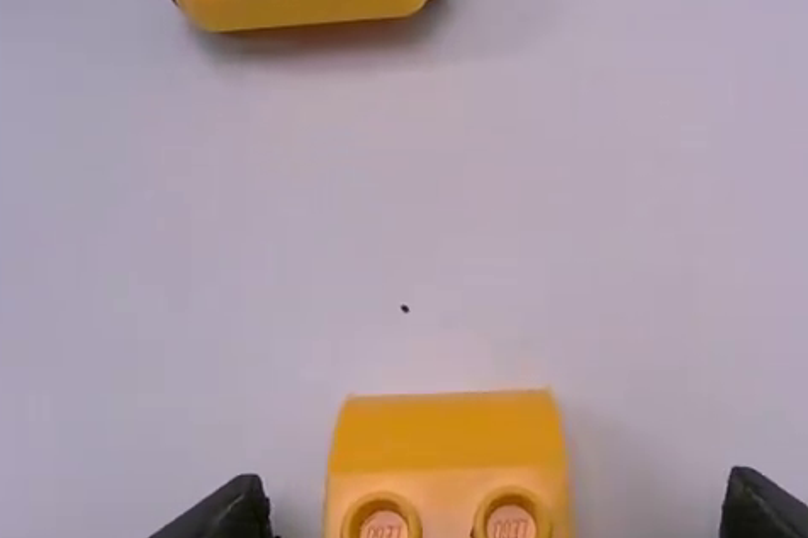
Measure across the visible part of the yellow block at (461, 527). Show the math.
Actual span ≈ 3.1 cm
Opposite edges: (323, 527), (572, 527)
Apparent span = 572 − 323 = 249 px
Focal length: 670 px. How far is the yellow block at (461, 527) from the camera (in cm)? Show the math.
Depth = focal length × actual span / apparent span = 670 × 3.1 / 249 = 8.3 cm
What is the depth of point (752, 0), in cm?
16.4
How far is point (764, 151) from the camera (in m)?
0.14
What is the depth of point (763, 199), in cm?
13.4
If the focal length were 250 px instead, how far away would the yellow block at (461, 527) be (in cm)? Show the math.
Depth = focal length × actual span / apparent span = 250 × 3.1 / 249 = 3.1 cm
